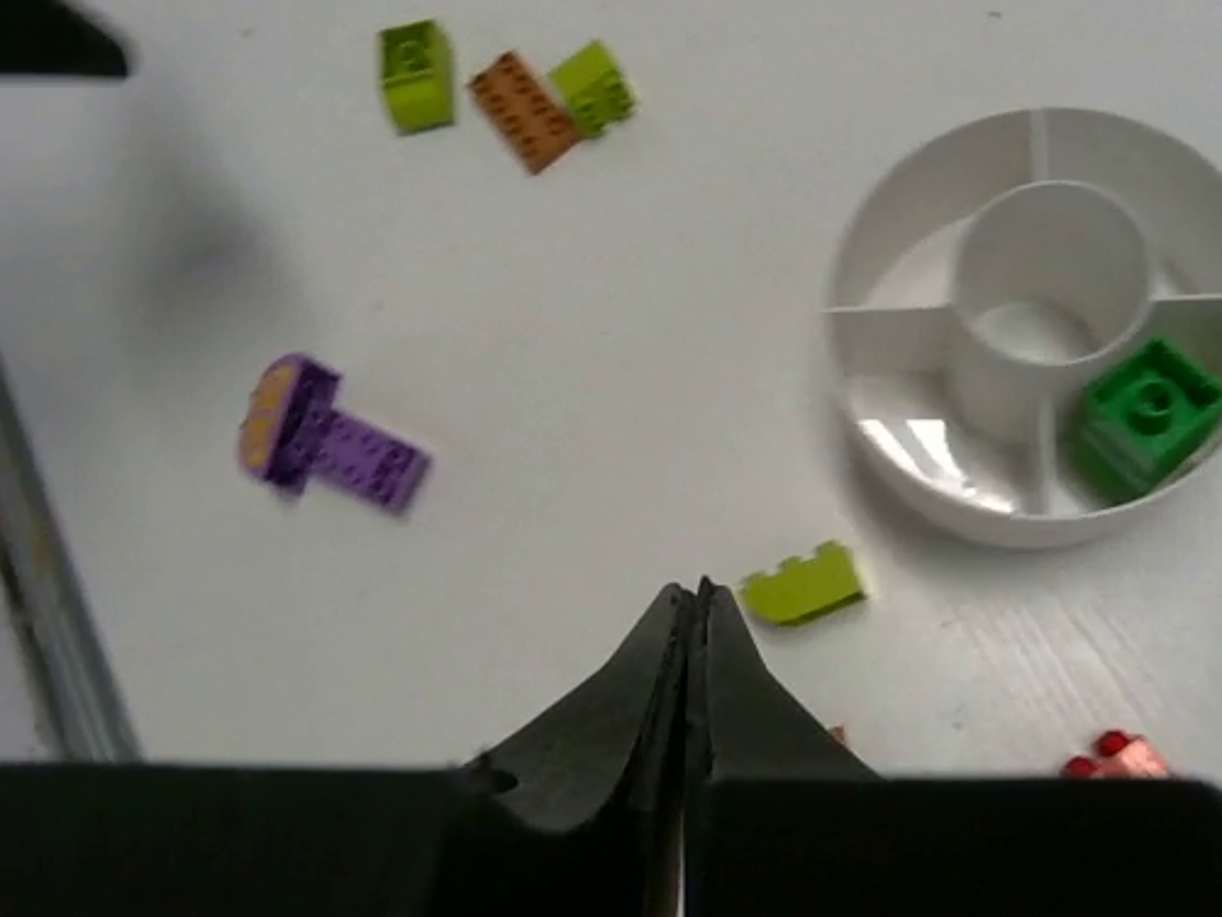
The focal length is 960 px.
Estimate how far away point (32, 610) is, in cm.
48.4
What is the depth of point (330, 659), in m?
0.445
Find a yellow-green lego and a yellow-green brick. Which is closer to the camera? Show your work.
Yellow-green lego: at (811, 586), depth ≈ 37.7 cm
Yellow-green brick: at (593, 91), depth ≈ 45.1 cm
Comparison: 37.7 < 45.1
Answer: yellow-green lego
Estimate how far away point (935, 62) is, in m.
0.448
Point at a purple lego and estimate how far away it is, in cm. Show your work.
Position in the image: (293, 437)
Edges: (252, 402), (417, 485)
Apparent size = √((417 − 252)² + (485 − 402)²) = 185 px
Real size ≈ 8.8 cm
Distance = focal length × real size ÷ apparent size = 960 × 8.8 ÷ 185 = 45.7 cm
